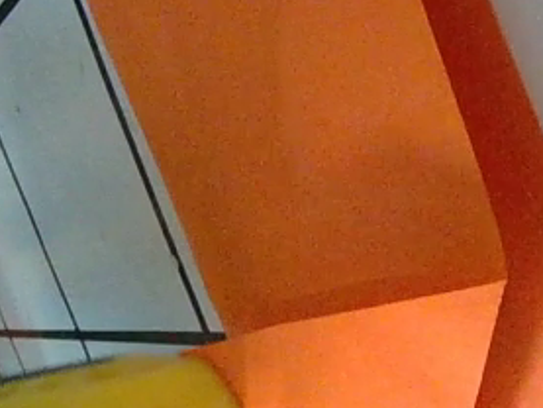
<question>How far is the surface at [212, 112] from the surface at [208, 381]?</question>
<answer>About 5.3 centimetres, straight-line.</answer>
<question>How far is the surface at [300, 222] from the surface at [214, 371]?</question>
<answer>About 3.9 centimetres, straight-line.</answer>
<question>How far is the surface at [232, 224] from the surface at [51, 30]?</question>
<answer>About 8.0 centimetres, straight-line.</answer>
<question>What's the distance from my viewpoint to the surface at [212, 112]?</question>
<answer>It's about 15.4 centimetres away.</answer>
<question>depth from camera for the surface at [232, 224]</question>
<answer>Looks like 16.3 centimetres.</answer>
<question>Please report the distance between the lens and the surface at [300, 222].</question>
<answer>That's 14.2 centimetres.</answer>
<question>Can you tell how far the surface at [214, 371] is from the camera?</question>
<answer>About 16.0 centimetres.</answer>
